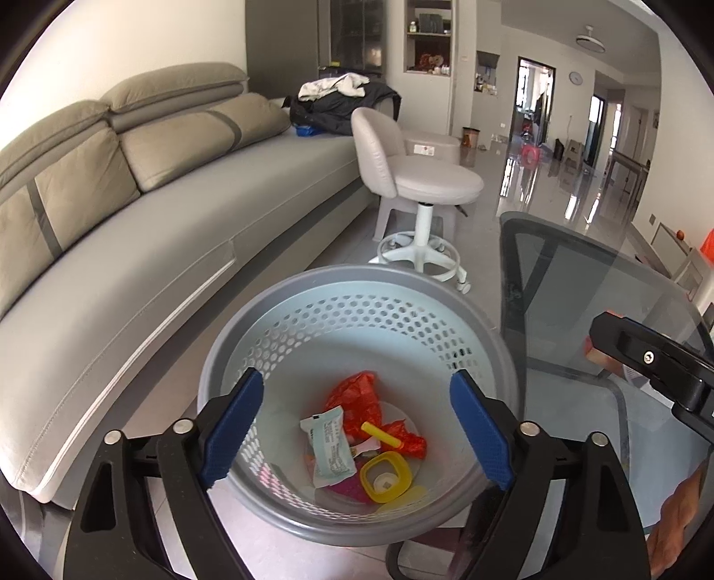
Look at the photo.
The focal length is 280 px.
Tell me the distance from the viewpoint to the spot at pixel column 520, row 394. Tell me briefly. Around 20.9 cm.
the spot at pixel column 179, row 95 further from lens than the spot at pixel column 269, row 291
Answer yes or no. Yes.
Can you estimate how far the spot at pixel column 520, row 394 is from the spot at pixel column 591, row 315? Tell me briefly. My estimate is 21.4 cm.
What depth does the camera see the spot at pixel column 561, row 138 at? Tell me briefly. Maybe 346.1 cm.
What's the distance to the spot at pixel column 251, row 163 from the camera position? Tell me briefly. Around 66.9 cm.
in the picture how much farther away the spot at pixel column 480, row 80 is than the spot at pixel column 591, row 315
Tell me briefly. The gap is 253.9 cm.
